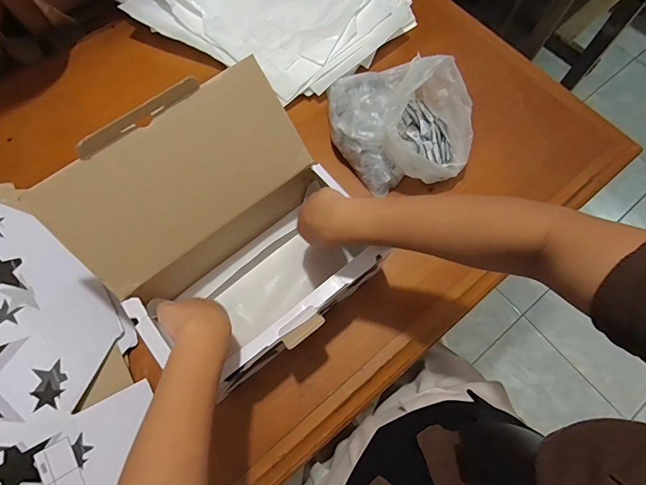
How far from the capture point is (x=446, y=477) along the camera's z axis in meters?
0.318

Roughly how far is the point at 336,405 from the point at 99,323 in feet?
1.042

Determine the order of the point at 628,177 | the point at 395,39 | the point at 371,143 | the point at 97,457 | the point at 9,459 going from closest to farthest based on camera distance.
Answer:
the point at 9,459, the point at 97,457, the point at 371,143, the point at 395,39, the point at 628,177

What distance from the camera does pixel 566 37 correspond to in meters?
1.374

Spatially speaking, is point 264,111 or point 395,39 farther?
point 395,39

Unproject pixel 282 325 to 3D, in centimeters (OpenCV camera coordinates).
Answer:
(-4.5, 9.1, 43.7)

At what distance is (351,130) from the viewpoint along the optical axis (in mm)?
543

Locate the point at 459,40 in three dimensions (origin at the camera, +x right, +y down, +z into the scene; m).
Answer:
(0.255, -0.378, 0.706)

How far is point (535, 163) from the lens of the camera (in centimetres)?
60.4

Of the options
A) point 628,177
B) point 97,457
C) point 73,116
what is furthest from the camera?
point 628,177

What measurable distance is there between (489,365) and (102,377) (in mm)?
1046

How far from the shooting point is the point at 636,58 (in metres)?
1.543

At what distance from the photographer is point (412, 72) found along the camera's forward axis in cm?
51.4

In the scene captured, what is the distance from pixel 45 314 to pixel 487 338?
1.132 metres

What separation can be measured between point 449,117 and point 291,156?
25.4 centimetres

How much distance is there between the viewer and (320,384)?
1.670 feet

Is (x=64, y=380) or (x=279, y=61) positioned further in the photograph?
(x=279, y=61)

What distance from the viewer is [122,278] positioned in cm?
43.7

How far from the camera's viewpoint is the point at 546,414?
44.71 inches

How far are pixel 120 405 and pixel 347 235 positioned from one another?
34.2 centimetres

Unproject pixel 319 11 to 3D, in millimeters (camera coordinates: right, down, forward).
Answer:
(-6, -397, 643)

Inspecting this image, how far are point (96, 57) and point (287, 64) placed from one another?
1.105 feet

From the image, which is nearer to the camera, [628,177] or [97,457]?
[97,457]
